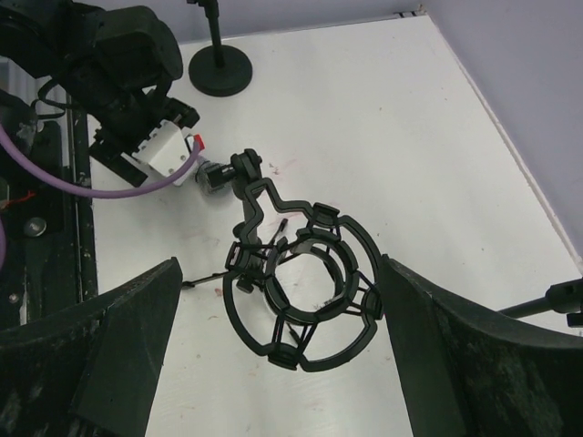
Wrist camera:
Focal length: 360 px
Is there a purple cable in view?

Yes, a purple cable curves across the left side of the view.

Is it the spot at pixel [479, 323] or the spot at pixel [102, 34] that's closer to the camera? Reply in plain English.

Comparing how far the spot at pixel [479, 323] and the spot at pixel [102, 34] are from the camera, the nearer is the spot at pixel [479, 323].

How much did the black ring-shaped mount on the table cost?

I can't tell its price from the photo.

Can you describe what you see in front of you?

A black ring-shaped mount, which looks like a microphone shock mount, lies on a white tabletop between my two dark gripper fingers. Behind it, towards the upper left, there is black robotic equipment with a purple cable, and a black stand with a round base. The rest of the tabletop is mostly clear.

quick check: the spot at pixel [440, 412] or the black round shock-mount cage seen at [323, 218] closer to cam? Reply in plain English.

Weighing the spot at pixel [440, 412] against the black round shock-mount cage seen at [323, 218] for camera distance, the nearer is the spot at pixel [440, 412].

